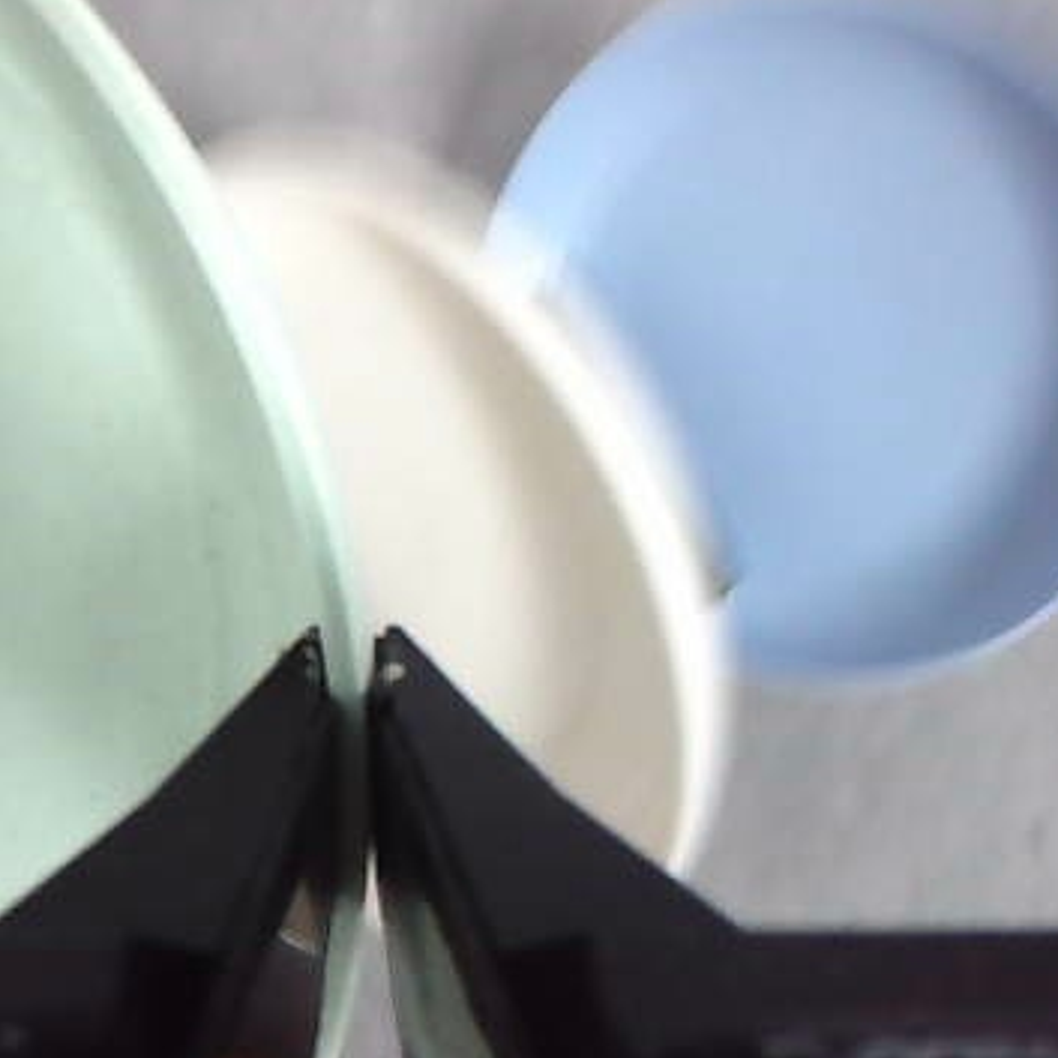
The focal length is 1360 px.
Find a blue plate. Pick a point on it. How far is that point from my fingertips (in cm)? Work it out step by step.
Where the fingertips would meet: at (351, 675), depth ≈ 13.3 cm
Blue plate: at (846, 232), depth ≈ 38.9 cm
Ahead = object depth − fingertip depth = 38.9 − 13.3 = 25.6 cm
Right of the fingertips ≈ 14.1 cm
Down from the fingertips ≈ -7.5 cm
Straight-line distance = √(ahead² + right² + down²) = √(25.6² + 14.1² + (-7.5)²) = 30.2 cm
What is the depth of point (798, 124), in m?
0.384
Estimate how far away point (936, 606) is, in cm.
38.6
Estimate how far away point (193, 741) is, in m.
0.155
